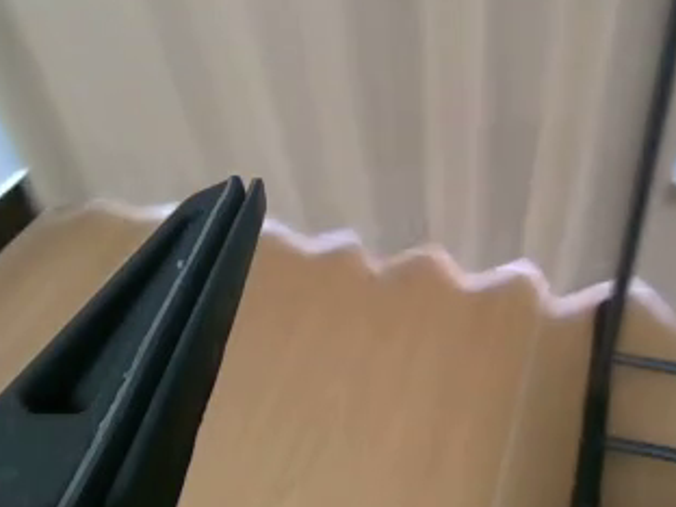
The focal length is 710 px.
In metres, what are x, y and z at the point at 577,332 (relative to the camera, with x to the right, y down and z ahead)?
(0.415, 0.138, 1.189)

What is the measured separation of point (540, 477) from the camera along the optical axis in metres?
1.041

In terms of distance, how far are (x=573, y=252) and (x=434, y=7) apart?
0.474 m

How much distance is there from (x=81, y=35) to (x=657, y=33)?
3.153 ft

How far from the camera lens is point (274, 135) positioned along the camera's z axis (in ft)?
4.252

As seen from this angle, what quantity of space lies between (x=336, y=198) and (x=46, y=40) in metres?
0.578

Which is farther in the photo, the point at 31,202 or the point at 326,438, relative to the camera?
the point at 31,202

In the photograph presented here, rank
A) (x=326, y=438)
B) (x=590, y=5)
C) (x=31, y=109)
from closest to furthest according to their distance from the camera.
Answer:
(x=590, y=5)
(x=326, y=438)
(x=31, y=109)

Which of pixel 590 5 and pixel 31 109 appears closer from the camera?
pixel 590 5

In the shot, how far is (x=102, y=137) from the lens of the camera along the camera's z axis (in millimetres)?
1498

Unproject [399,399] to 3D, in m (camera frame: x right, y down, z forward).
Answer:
(0.105, 0.239, 1.174)

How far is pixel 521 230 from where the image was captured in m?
1.268

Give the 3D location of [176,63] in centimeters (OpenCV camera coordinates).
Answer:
(-26.7, -32.4, 126.3)

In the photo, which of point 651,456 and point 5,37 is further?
point 5,37

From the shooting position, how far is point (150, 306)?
13.4cm

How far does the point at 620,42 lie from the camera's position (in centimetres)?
88.8

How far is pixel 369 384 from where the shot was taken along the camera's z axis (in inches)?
47.39

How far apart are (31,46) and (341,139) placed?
59.3 cm

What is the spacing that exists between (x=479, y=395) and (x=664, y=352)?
330 mm

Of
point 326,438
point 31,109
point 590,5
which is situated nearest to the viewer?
point 590,5

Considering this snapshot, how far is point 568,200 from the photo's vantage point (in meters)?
1.120

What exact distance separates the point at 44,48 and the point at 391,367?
84.1 cm

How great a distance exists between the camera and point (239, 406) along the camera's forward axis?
1228mm
